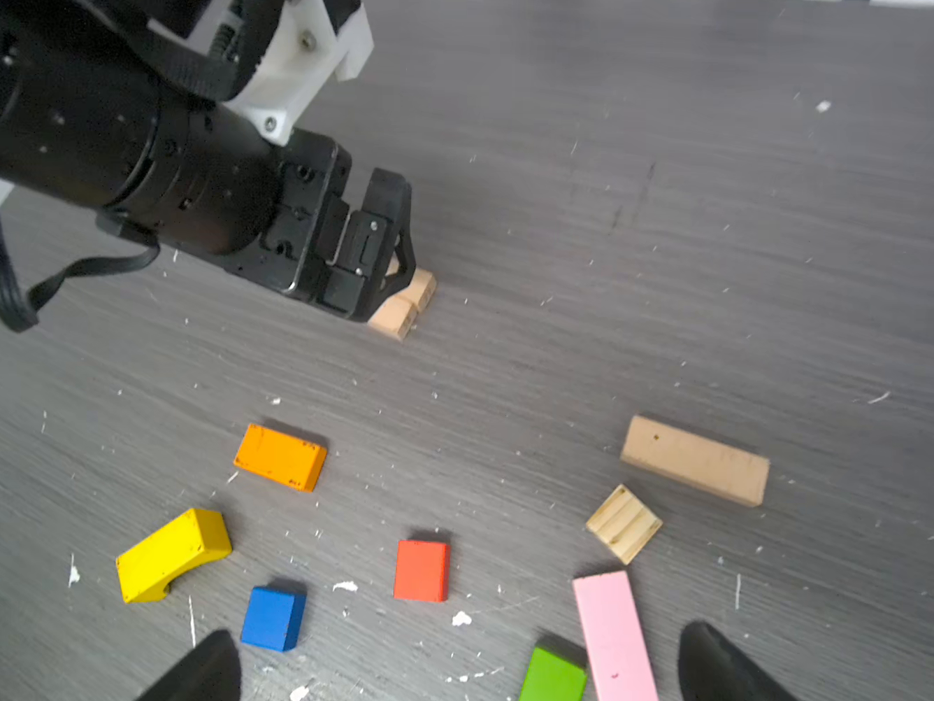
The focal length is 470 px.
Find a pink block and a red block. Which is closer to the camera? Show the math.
Pink block: at (617, 653), depth ≈ 24.2 cm
Red block: at (421, 559), depth ≈ 27.5 cm
Compare the depths: 24.2 < 27.5
Closer to the camera: pink block
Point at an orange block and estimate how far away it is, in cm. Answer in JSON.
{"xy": [277, 457], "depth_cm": 31.5}
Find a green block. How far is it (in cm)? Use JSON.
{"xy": [552, 688], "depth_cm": 24.2}
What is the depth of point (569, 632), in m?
0.261
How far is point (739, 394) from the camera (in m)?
0.288
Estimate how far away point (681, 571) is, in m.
0.261
